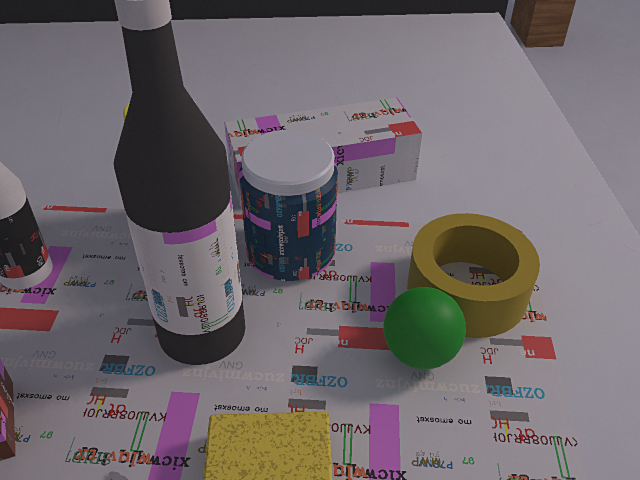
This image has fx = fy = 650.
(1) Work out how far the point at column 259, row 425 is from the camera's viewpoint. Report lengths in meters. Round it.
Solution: Measured from the camera, the point at column 259, row 425 is 0.47 m away.
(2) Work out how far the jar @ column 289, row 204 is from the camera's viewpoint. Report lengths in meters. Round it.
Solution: Measured from the camera, the jar @ column 289, row 204 is 0.54 m away.
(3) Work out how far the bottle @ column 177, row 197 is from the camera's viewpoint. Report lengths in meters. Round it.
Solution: Measured from the camera, the bottle @ column 177, row 197 is 0.42 m away.
